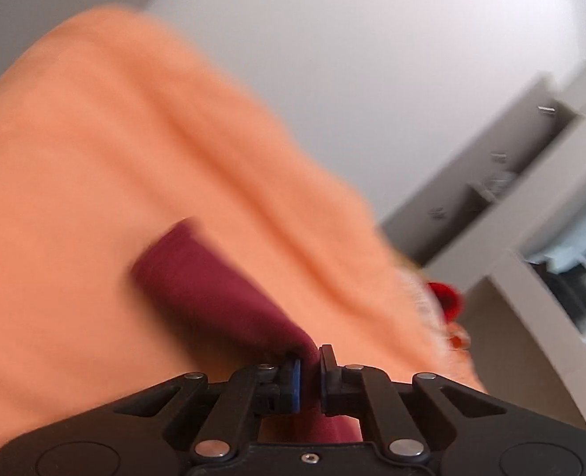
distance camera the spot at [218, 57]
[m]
1.14 metres
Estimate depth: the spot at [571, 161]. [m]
1.45 metres
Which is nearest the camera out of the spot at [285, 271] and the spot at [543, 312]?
the spot at [285, 271]
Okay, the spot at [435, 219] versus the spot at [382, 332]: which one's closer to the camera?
the spot at [382, 332]
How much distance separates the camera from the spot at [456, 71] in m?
1.41 metres
